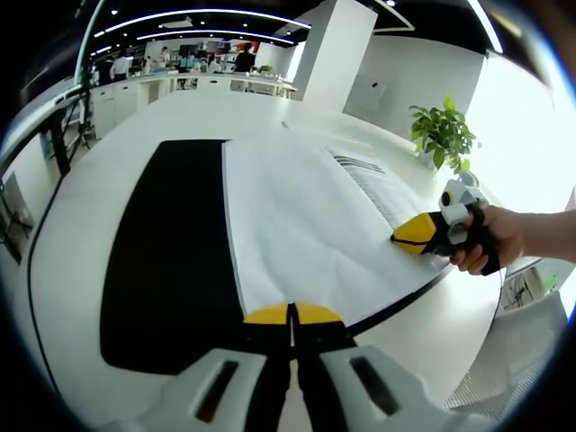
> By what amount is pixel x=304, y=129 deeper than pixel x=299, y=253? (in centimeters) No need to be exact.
Around 31 centimeters deeper.
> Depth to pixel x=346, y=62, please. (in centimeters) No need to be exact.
That's 208 centimeters.
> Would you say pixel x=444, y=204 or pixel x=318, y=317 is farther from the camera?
Farther: pixel x=444, y=204
